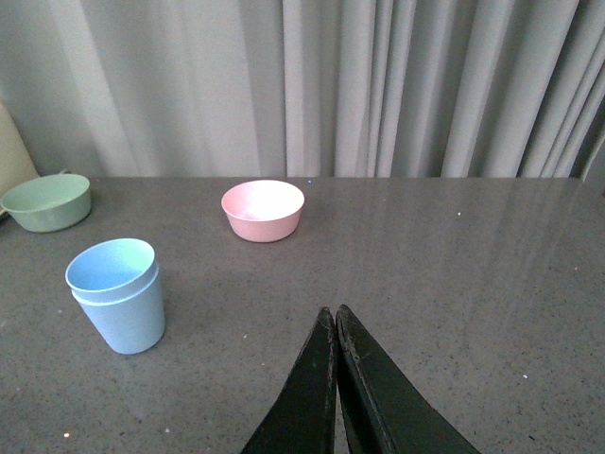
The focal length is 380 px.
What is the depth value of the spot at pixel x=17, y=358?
36.9 cm
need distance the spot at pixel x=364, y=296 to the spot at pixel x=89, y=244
39.1 cm
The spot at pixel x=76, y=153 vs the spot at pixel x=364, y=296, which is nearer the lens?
The spot at pixel x=364, y=296
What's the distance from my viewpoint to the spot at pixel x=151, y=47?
60.1 cm
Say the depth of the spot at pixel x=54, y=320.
41.1 cm
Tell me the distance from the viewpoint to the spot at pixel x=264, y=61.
59.7 cm
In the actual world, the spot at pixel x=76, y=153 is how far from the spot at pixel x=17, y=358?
46.8 cm
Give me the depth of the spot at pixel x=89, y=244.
53.2 cm
